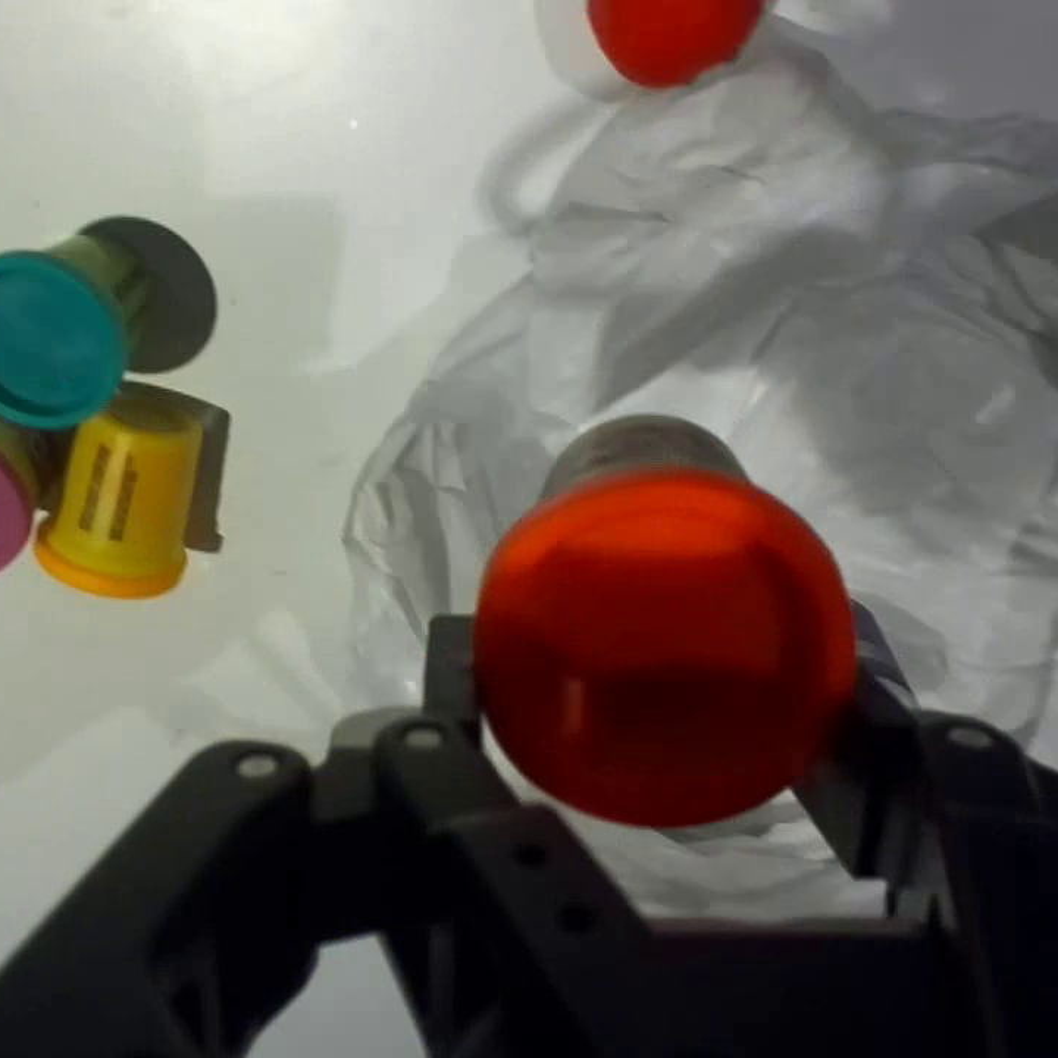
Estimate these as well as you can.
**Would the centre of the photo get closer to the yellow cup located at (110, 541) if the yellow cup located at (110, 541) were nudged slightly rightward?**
yes

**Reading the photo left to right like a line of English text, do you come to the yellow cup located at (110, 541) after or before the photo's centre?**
before

